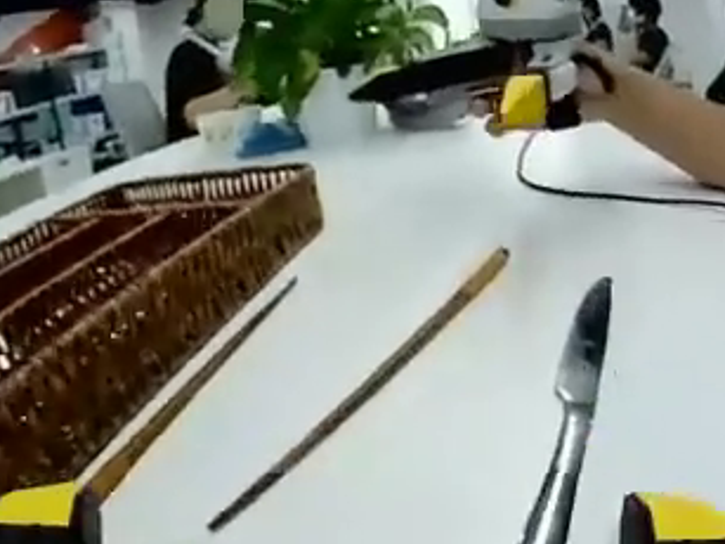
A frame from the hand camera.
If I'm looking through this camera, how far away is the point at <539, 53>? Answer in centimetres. Around 31.8 cm.
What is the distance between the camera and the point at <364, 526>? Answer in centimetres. 14.0 cm from the camera.
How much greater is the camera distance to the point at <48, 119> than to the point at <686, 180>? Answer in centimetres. Depth difference is 283.3 cm.
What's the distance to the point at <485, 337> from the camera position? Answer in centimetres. It's roughly 22.9 cm from the lens.
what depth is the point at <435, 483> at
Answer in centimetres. Its depth is about 15.3 cm.
